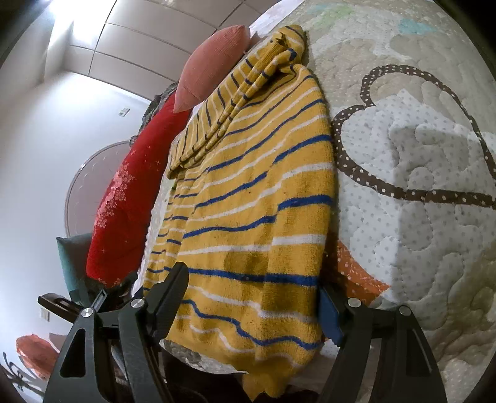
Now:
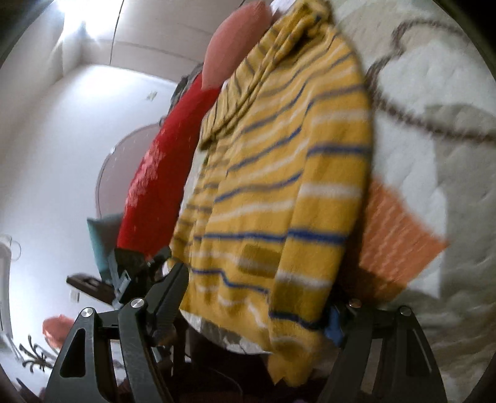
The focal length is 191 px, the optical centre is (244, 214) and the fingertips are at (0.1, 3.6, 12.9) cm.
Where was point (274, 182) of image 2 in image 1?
[239, 225]
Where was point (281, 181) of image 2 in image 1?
[246, 225]
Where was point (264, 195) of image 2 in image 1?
[230, 236]
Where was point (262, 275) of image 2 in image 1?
[230, 308]
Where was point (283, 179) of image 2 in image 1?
[247, 223]
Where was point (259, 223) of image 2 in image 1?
[226, 263]
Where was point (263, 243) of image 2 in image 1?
[230, 281]
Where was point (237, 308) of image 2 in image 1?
[208, 335]
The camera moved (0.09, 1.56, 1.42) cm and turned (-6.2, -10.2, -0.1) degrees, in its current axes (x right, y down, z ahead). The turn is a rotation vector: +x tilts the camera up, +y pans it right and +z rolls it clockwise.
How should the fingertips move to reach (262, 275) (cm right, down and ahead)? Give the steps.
In image 1: (230, 308)
Lens distortion: too large to triangulate
Depth ≈ 11.4 cm
Right of the camera ≈ 1.1 cm
Down from the camera ≈ 3.8 cm
From the fingertips = (right, down, depth) − fingertips = (1.1, 3.8, 11.4) − (0.1, 3.6, 12.9) = (1.0, 0.2, -1.5) cm
Between the fingers? yes
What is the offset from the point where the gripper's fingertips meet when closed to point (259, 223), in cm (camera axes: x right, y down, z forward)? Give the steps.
In image 1: (226, 263)
Lens distortion: too large to triangulate
Depth ≈ 12.7 cm
Right of the camera = (x − centre x) × depth / focal length = (259 − 244) × 12.7 / 191 = 1.0 cm
Down from the camera = (y − centre y) × depth / focal length = (223 − 214) × 12.7 / 191 = 0.6 cm
From the fingertips = (right, down, depth) − fingertips = (1.0, 0.6, 12.7) − (0.1, 3.6, 12.9) = (0.9, -3.0, -0.2) cm
Between the fingers? no
